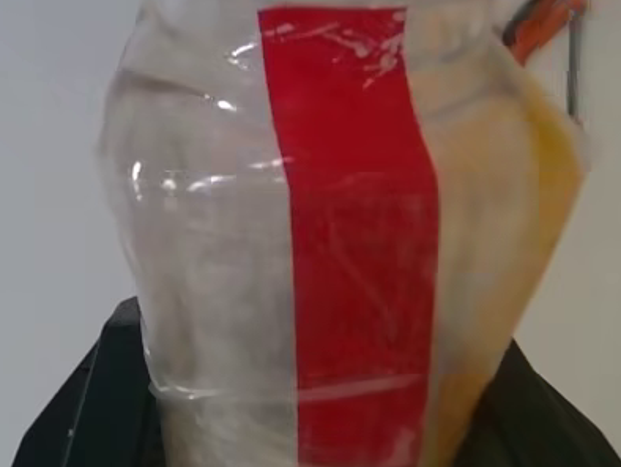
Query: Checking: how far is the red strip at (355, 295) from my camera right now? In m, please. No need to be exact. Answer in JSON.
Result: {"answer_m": 0.06}
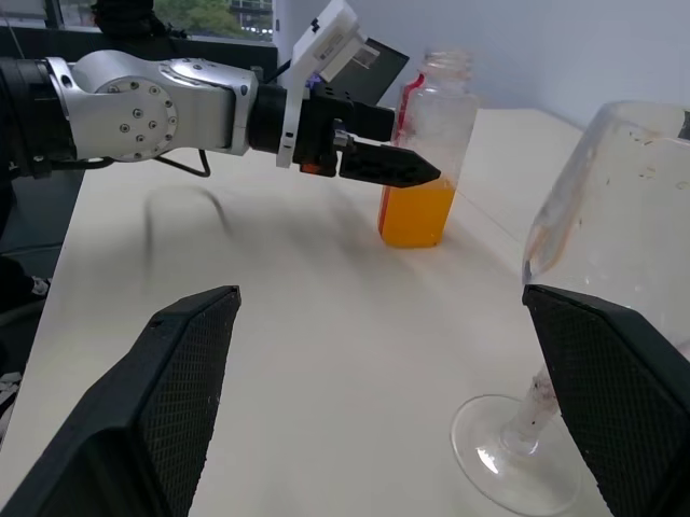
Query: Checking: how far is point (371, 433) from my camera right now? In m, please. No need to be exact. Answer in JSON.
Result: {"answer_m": 0.22}
